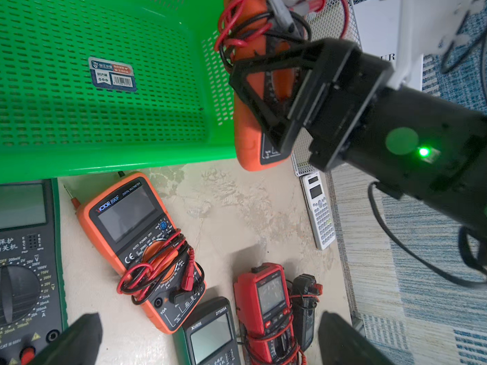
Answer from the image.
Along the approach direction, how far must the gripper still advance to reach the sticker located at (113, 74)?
0.254 metres

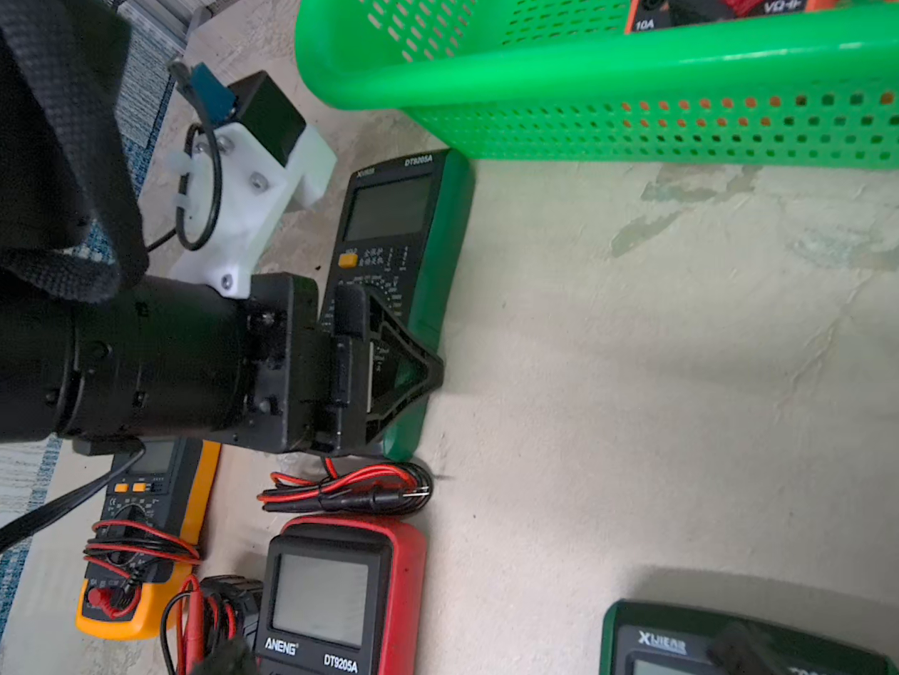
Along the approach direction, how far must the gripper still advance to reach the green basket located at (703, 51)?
0.093 metres

